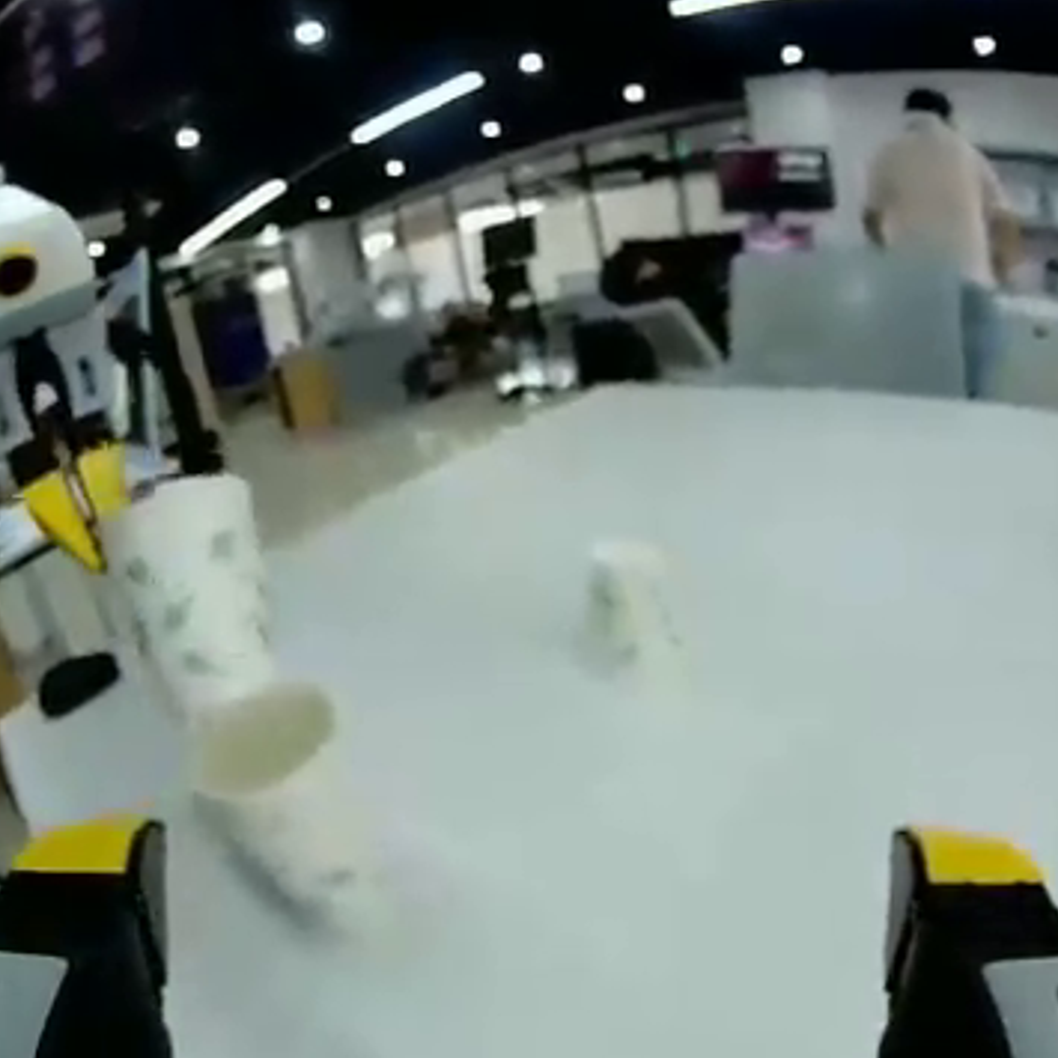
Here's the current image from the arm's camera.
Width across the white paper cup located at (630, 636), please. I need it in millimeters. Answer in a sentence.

The white paper cup located at (630, 636) measures 52 mm across.

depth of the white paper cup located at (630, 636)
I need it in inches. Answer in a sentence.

The estimated depth of the white paper cup located at (630, 636) from the camera is 15.1 in.

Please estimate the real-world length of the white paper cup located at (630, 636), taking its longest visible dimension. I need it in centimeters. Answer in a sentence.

The object referred to as the white paper cup located at (630, 636) is roughly 8.4 cm long.

